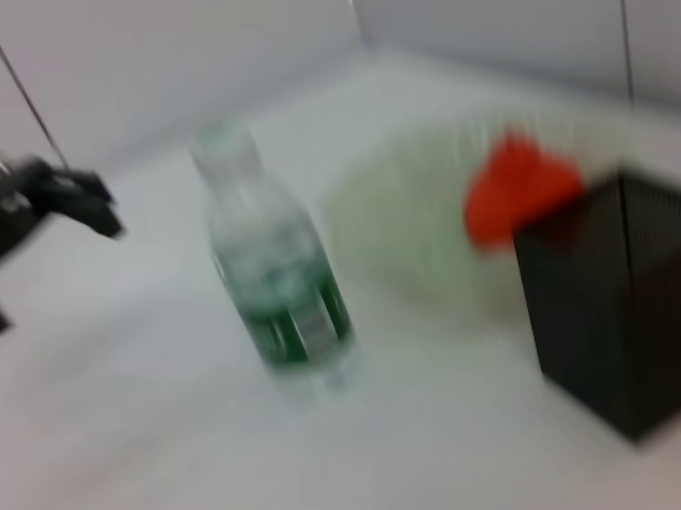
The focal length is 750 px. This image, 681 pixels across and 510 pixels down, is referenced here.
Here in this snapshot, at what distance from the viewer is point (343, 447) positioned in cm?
41.9

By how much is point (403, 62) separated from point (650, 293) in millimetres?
676

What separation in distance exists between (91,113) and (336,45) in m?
0.322

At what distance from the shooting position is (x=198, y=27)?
34.61 inches

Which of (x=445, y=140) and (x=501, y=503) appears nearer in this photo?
(x=501, y=503)

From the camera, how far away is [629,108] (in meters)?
0.686

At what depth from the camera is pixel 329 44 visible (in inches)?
38.35

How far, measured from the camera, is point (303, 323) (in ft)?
1.345

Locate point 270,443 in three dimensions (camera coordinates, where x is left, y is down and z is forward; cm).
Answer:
(4.1, 10.9, 43.8)

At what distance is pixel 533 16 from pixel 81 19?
0.471 m

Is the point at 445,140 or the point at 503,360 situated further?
the point at 445,140

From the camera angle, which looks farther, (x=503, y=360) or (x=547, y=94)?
(x=547, y=94)

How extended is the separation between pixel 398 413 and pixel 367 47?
68.0 centimetres

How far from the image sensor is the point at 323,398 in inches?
17.95

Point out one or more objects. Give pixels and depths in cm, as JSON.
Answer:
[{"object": "bottle", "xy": [280, 273], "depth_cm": 39.4}]

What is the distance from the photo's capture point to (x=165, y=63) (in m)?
0.874

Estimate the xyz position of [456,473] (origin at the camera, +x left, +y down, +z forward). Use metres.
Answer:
(-0.059, 0.111, 0.381)

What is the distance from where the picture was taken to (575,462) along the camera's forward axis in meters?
0.366
